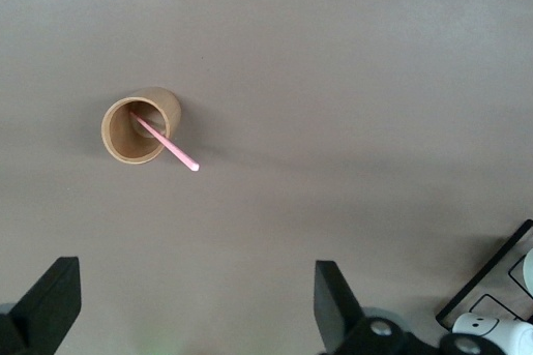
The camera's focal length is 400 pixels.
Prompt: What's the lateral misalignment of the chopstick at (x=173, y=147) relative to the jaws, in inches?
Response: 1.8 in left.

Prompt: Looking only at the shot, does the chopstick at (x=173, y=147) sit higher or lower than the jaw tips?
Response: Higher.

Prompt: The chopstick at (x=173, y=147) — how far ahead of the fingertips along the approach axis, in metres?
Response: 0.275 m.

